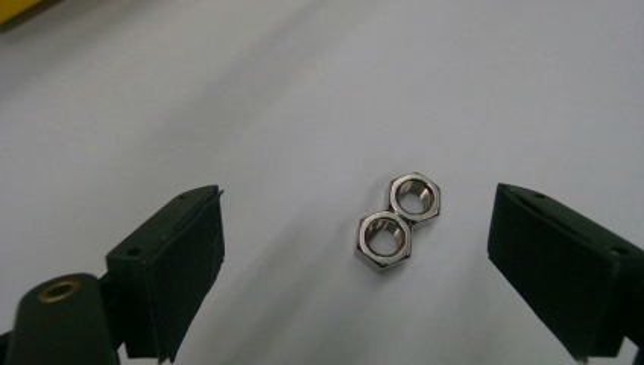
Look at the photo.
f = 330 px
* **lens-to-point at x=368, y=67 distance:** 17.5 centimetres
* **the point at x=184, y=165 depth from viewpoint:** 15.2 centimetres
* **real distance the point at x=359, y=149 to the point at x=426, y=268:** 6.0 centimetres
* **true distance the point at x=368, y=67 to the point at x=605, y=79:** 12.4 centimetres
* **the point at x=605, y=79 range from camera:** 17.1 centimetres
